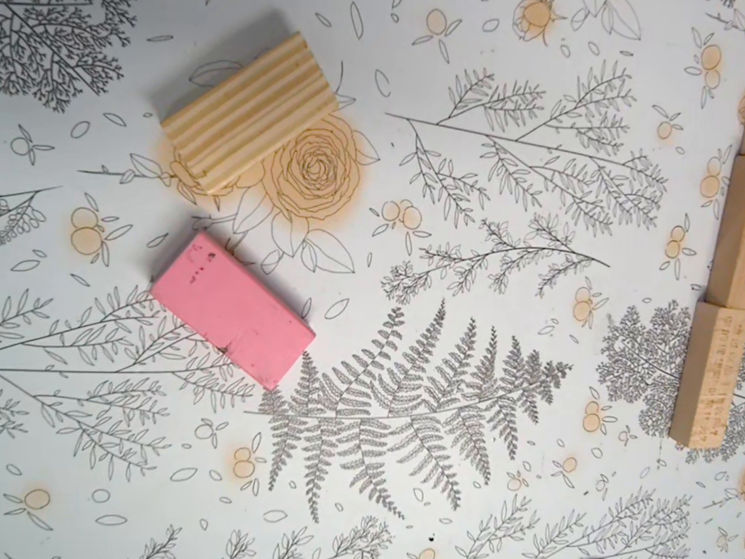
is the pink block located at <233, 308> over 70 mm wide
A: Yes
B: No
B: No
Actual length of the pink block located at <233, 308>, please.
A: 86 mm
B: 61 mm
B: 61 mm
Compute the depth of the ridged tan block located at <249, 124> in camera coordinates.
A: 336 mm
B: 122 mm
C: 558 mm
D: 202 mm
D: 202 mm
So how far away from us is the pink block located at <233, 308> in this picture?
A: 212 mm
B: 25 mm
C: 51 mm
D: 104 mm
A: 212 mm
